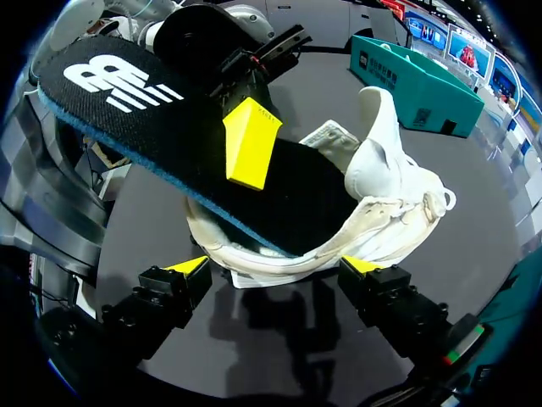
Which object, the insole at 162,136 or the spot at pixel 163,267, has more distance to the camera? the spot at pixel 163,267
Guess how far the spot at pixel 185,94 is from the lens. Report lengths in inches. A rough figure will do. 3 in
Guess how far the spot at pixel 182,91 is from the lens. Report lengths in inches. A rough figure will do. 3 in
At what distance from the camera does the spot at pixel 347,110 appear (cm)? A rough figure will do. 33 cm
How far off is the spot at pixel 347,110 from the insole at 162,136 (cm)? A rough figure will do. 37 cm
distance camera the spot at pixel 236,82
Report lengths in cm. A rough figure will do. 10 cm
